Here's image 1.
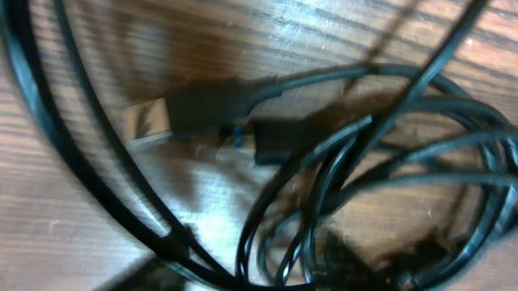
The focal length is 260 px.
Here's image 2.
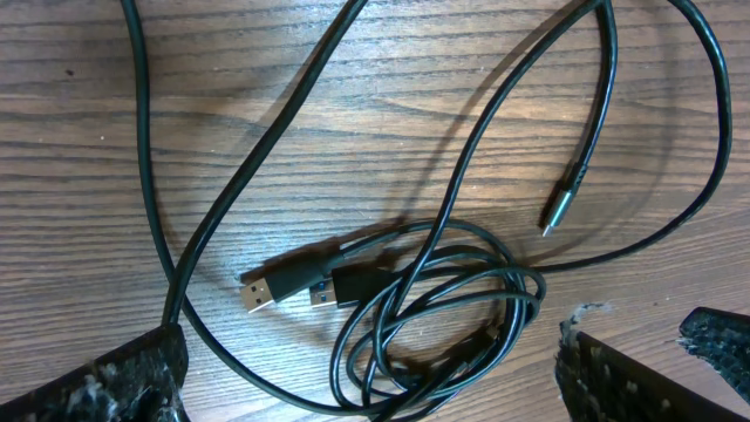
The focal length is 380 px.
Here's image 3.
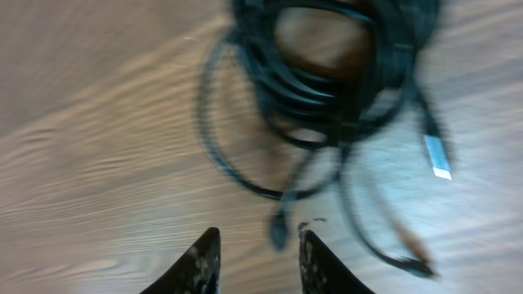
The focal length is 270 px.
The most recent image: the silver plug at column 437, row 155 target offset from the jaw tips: 10 cm to the right, 0 cm up, 6 cm forward
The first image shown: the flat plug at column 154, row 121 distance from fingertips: 5 cm
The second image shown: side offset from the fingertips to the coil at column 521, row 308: 8 cm to the right
